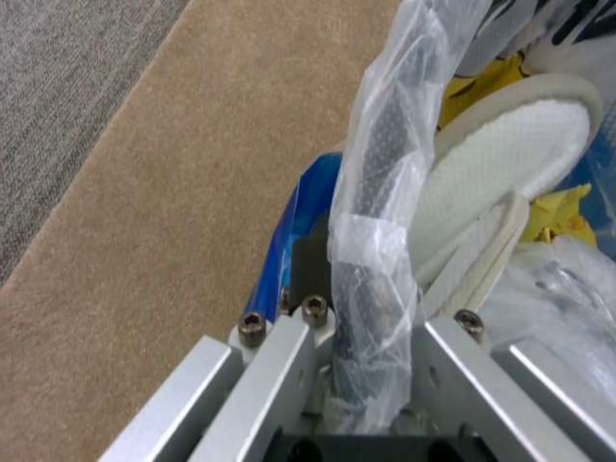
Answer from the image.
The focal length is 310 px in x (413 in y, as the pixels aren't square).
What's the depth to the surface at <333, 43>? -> The surface at <333, 43> has a depth from the camera of 562 mm.
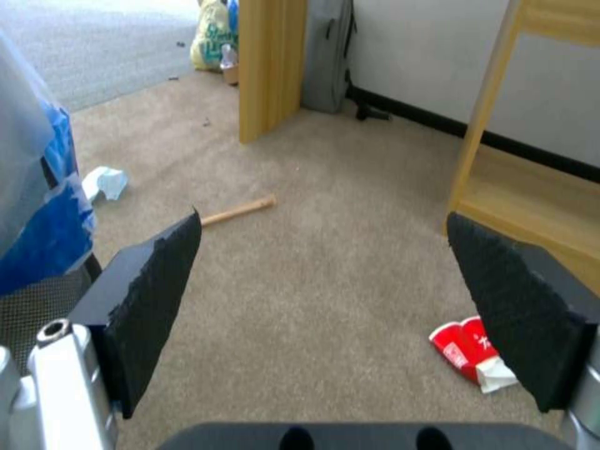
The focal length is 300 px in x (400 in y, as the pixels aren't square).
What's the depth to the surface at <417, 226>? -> The surface at <417, 226> has a depth from the camera of 818 mm.
